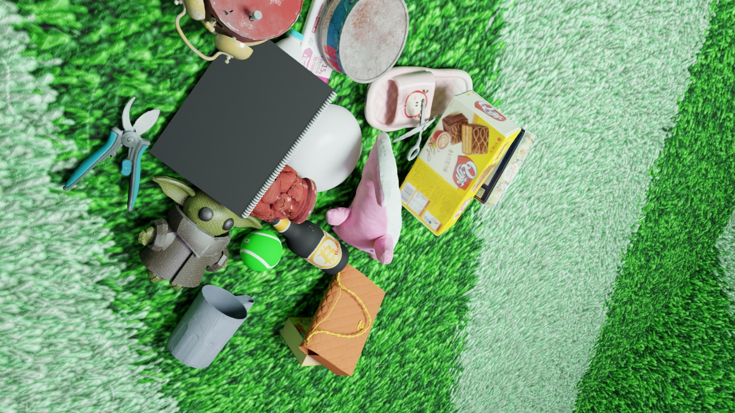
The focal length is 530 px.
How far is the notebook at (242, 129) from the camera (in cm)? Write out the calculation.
Edge pixels: (290, 56), (195, 186)
Physical size across the line of sight ≈ 20.7 cm
Size in the image = √((290 − 195)² + (186 − 56)²) = 161 px
Distance = focal length × physical size ÷ size in the image = 530 × 20.7 ÷ 161 = 68.1 cm
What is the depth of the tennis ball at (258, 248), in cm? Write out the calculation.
Edge pixels: (239, 250), (282, 250)
Physical size across the line of sight ≈ 6.7 cm
Size in the image = 282 − 239 = 43 px
Distance = focal length × physical size ÷ size in the image = 530 × 6.7 ÷ 43 = 82.6 cm
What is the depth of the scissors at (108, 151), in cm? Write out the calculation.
Edge pixels: (159, 110), (127, 209)
Physical size across the line of sight ≈ 12.9 cm
Size in the image = √((159 − 127)² + (209 − 110)²) = 104 px
Distance = focal length × physical size ÷ size in the image = 530 × 12.9 ÷ 104 = 65.7 cm
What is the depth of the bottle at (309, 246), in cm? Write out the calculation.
Edge pixels: (273, 220), (344, 267)
Physical size across the line of sight ≈ 14.1 cm
Size in the image = √((344 − 273)² + (267 − 220)²) = 85 px
Distance = focal length × physical size ÷ size in the image = 530 × 14.1 ÷ 85 = 87.9 cm
